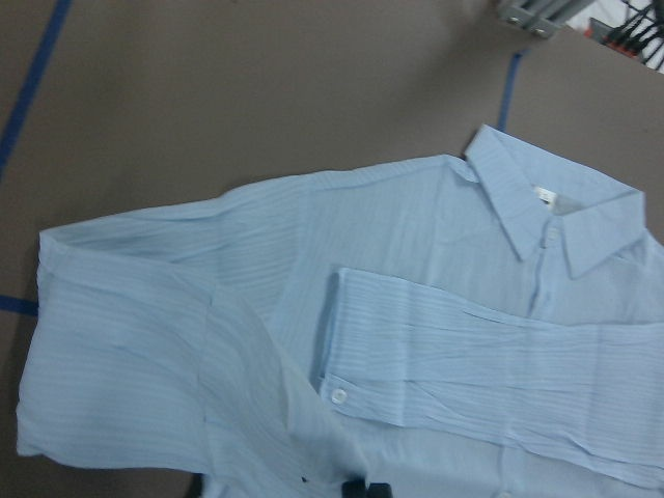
From the camera's point of view, is pixel (610, 204) or pixel (155, 138) farther away?
1. pixel (610, 204)
2. pixel (155, 138)
Answer: 1. pixel (610, 204)
From the camera's point of view, is pixel (98, 159) or pixel (619, 475) farther away?
1. pixel (619, 475)
2. pixel (98, 159)
Answer: 1. pixel (619, 475)
From the camera's point of view, is pixel (663, 405) or pixel (273, 384) farther away?
1. pixel (663, 405)
2. pixel (273, 384)
Answer: 1. pixel (663, 405)
What distance is there between pixel (98, 159) and pixel (610, 204)?
1. 488 millimetres
2. 340 millimetres
Answer: 1. 488 millimetres
